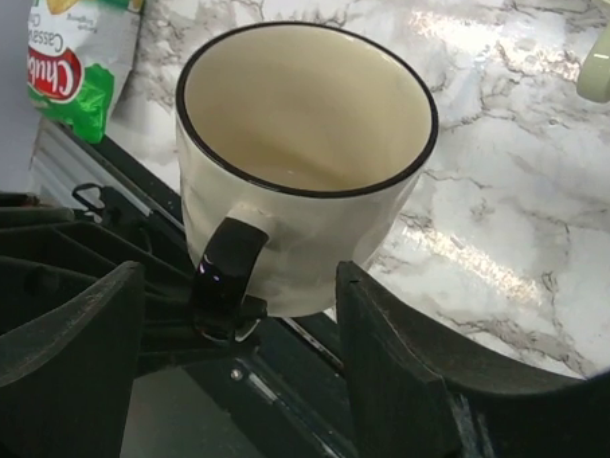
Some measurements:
Along whichever side is longest, how long is the cream mug at pixel (308,125)?
11.1 centimetres

13 centimetres wide hole, the cream mug at pixel (308,125) pass or not
Yes

From the camera, how far is the cream mug at pixel (308,125)?
22.0 centimetres

